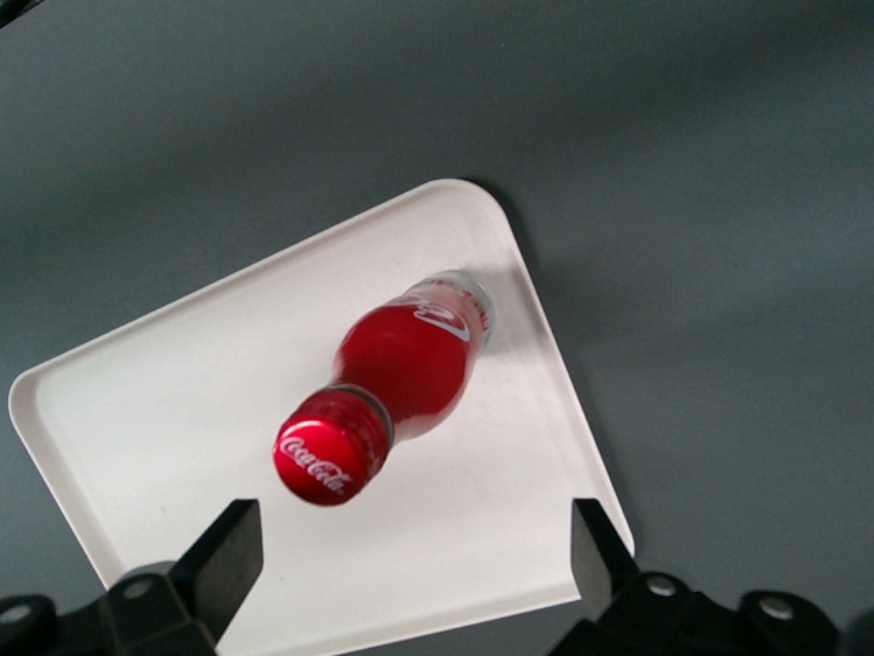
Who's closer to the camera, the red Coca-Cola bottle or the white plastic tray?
the red Coca-Cola bottle

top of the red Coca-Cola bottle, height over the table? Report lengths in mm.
176mm

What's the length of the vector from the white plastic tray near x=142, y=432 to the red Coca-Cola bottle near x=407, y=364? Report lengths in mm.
271mm

